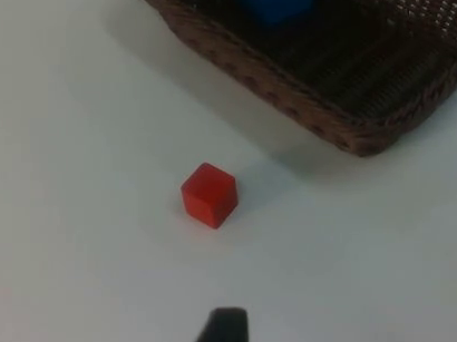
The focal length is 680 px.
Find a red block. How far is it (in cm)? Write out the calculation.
Location: (208, 195)
Endpoints: (184, 181), (234, 208)
Apparent span = √((234 − 184)² + (208 − 181)²) = 57 px
Real span ≈ 4.1 cm
Distance from the camera = focal length × real span ÷ apparent span = 680 × 4.1 ÷ 57 = 48.9 cm
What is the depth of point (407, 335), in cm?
42.5
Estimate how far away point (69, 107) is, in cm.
56.0
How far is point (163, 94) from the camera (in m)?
0.569
